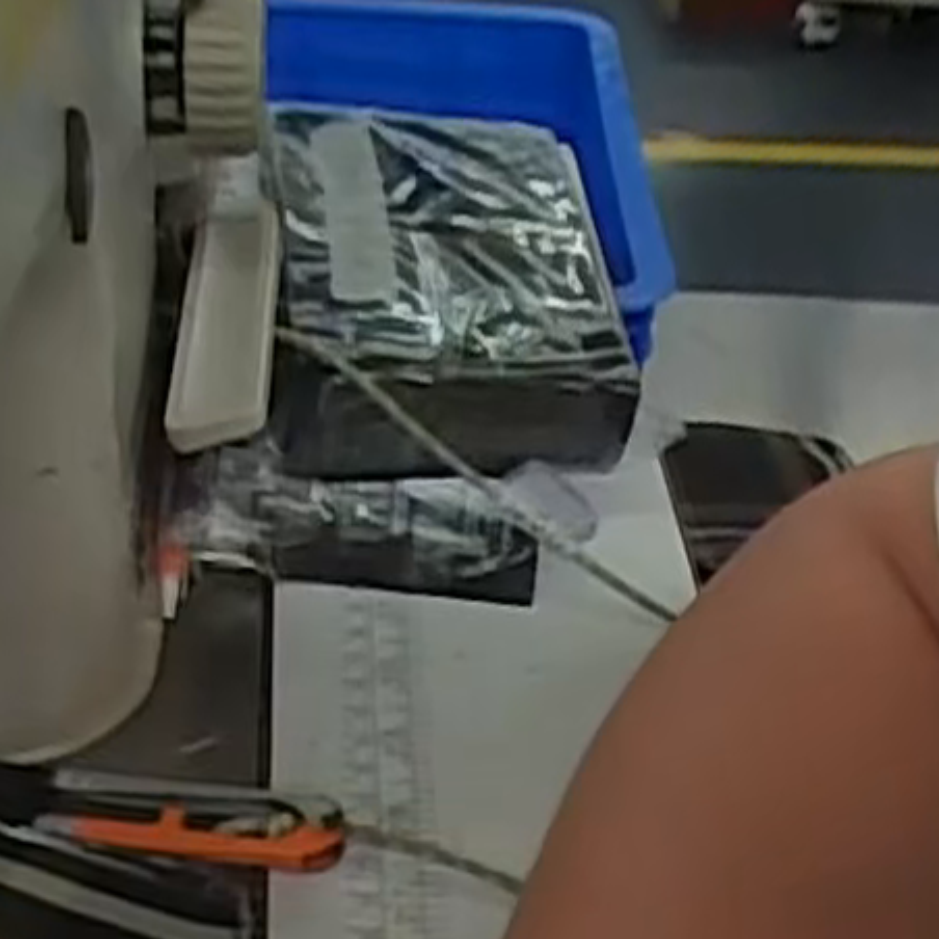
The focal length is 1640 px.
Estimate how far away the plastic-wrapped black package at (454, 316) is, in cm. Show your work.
Opposite edges: (435, 117), (435, 478)
Real size ~ 10.5 cm
Apparent size = 478 - 117 = 361 px
Depth = focal length * real size / apparent size = 1640 * 10.5 / 361 = 47.7 cm
